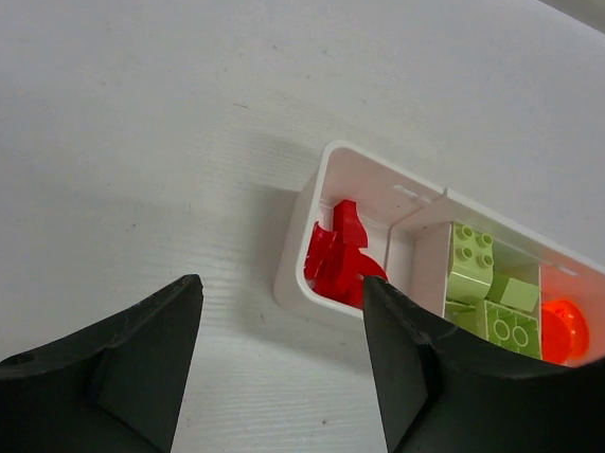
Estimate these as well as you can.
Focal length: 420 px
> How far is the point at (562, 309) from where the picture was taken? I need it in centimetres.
33.2 centimetres.
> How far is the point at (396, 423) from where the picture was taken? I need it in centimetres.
9.9 centimetres.
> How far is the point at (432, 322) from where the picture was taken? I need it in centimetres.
9.7 centimetres.
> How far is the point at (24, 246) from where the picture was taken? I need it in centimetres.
21.3 centimetres.
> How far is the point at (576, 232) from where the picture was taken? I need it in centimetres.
41.2 centimetres.
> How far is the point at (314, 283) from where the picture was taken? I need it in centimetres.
26.7 centimetres.
